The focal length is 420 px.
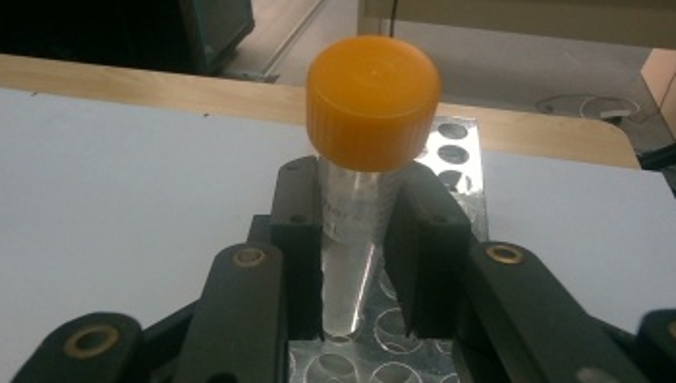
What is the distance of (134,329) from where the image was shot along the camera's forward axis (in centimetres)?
5.8

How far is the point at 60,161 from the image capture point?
13.88 inches

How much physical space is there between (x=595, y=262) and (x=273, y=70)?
1751 millimetres

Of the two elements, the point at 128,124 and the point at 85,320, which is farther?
the point at 128,124

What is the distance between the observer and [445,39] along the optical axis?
208.7cm

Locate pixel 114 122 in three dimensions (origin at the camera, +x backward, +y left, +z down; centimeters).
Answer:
(-39.3, 21.3, -6.6)

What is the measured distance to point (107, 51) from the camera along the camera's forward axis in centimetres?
132.1

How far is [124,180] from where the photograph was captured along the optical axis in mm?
336

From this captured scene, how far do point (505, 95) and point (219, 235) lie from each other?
166.5 centimetres

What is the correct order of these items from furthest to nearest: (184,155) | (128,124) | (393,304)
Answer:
(128,124) > (184,155) > (393,304)

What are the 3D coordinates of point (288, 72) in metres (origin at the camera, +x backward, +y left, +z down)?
(-1.863, 0.220, -0.527)

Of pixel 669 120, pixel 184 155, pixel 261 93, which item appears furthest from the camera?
pixel 669 120

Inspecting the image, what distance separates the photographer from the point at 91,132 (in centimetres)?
38.3

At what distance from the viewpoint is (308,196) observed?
0.085m

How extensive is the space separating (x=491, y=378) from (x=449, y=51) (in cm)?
210.5

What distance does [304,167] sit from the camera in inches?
3.86

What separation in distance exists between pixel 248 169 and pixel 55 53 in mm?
1205

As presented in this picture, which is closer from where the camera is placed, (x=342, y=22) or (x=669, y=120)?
(x=669, y=120)

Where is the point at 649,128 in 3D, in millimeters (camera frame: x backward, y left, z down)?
(-1567, -1136, -229)

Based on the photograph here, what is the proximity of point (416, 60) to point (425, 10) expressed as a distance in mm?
1439

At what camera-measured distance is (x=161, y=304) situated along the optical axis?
0.254 m

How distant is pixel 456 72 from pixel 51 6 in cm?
149.1

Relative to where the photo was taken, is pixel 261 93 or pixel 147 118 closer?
pixel 147 118
